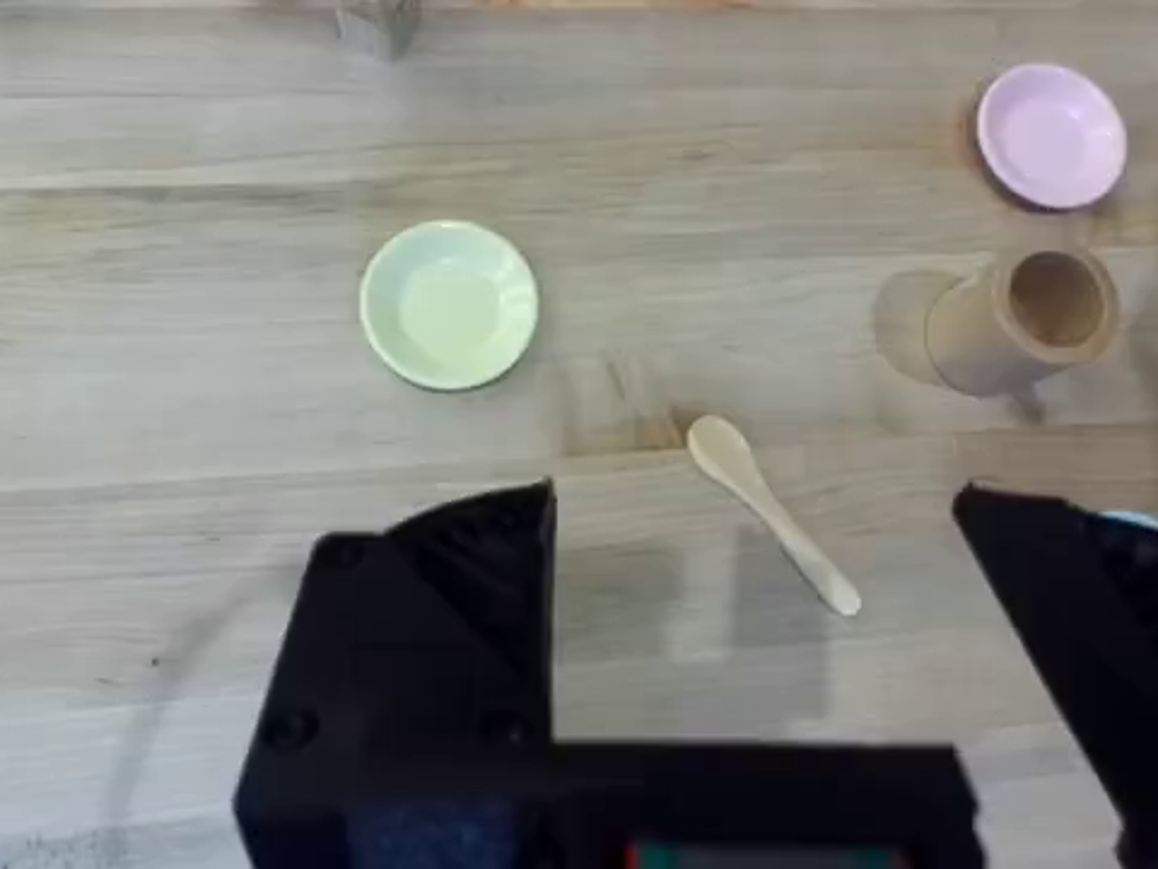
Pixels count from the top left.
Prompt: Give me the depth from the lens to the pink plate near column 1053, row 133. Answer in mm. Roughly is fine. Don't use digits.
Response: four hundred fifty-four millimetres

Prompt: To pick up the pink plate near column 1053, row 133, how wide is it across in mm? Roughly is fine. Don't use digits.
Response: eighty millimetres

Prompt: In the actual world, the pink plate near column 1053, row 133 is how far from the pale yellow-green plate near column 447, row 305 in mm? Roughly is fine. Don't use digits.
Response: three hundred twenty-five millimetres

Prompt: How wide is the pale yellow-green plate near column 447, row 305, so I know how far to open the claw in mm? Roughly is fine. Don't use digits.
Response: eighty millimetres

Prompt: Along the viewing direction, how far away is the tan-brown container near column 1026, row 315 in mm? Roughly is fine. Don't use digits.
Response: four hundred seven millimetres

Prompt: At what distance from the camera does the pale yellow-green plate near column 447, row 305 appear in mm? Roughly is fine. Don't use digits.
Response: four hundred four millimetres

